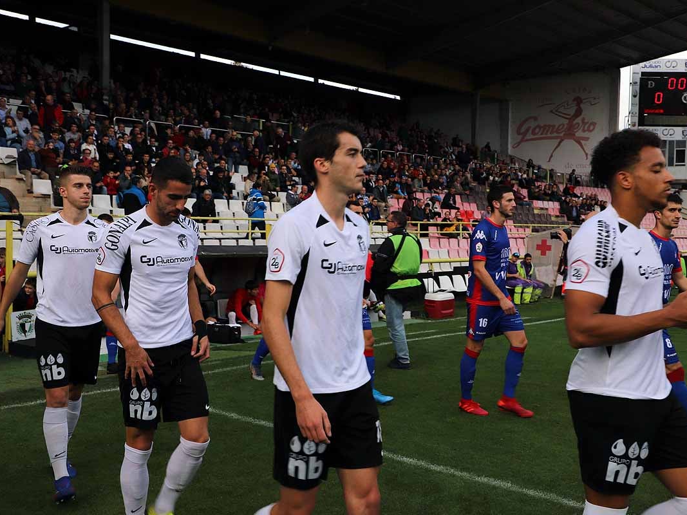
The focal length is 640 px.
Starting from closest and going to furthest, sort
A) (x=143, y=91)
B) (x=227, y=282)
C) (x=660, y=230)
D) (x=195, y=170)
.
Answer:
(x=660, y=230) < (x=227, y=282) < (x=195, y=170) < (x=143, y=91)

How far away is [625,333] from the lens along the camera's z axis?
2.49 m

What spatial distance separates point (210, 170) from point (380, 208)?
5857mm

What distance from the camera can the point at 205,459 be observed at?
5104mm

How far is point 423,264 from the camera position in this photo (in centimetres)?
1667

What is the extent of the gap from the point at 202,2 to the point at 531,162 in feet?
71.0

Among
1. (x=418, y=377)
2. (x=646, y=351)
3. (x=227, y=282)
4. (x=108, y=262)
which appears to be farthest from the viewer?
(x=227, y=282)

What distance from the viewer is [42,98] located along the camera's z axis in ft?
56.0

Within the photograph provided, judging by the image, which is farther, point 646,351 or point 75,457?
point 75,457

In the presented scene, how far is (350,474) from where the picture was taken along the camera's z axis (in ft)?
8.72

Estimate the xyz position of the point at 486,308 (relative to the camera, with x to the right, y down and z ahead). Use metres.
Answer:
(1.42, 0.51, 6.38)

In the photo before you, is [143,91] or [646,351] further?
[143,91]

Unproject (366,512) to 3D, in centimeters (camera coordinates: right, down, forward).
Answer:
(9, 104, 262)

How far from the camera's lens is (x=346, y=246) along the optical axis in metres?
2.77

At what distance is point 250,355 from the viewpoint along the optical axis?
32.1 feet

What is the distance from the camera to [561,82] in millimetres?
38967

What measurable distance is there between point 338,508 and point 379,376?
414 centimetres

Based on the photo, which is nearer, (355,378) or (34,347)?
(355,378)

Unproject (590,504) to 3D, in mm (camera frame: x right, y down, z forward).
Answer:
(1032, 1030, 2677)

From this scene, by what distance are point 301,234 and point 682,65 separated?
120 ft

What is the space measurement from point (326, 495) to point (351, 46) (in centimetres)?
2898

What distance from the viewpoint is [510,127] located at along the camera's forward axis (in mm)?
40486

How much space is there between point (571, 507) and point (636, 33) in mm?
32113
